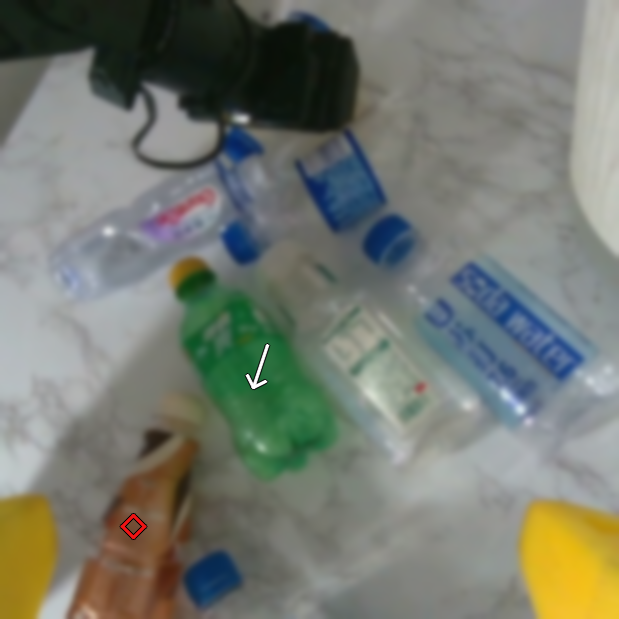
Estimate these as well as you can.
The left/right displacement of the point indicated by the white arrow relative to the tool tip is 2.1 centimetres to the left.
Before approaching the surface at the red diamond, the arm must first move 9.1 centimetres to the left and 16.3 centimetres down.
